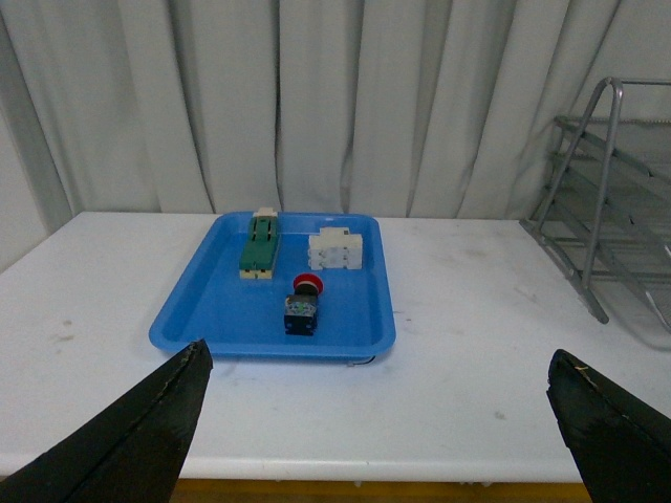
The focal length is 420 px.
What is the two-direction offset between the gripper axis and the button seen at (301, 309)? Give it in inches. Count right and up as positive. (-1.8, -8.5)
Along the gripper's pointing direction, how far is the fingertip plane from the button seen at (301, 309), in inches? 11.8
